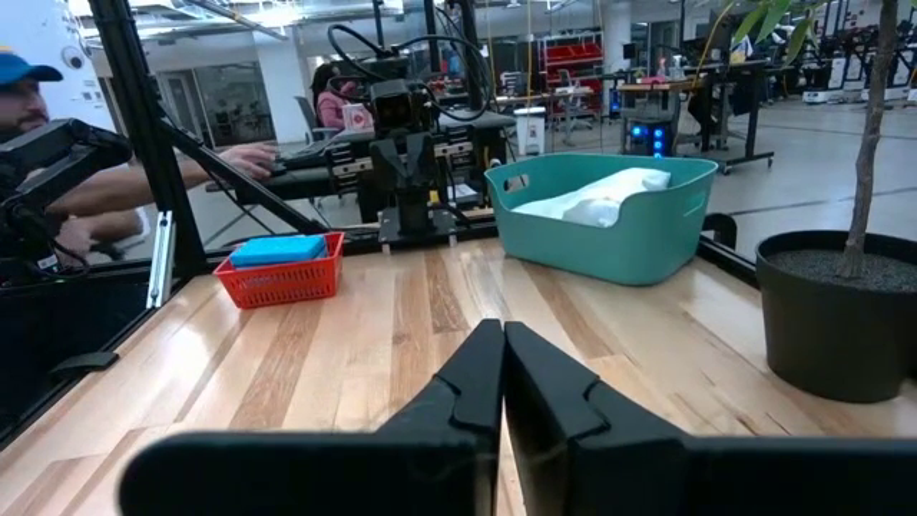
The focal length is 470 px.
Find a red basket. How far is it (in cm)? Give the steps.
Location: (265, 285)
Edges: (227, 290), (342, 261)
Apparent span = √((342 − 227)² + (290 − 261)²) = 119 px
Physical span ≈ 14.7 cm
Depth = focal length × physical span ÷ apparent span = 470 × 14.7 ÷ 119 = 58.1 cm
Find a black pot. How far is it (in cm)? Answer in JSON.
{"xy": [838, 327], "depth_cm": 31.5}
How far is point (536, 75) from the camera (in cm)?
495.2
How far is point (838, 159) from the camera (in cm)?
436.1
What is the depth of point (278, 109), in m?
4.677
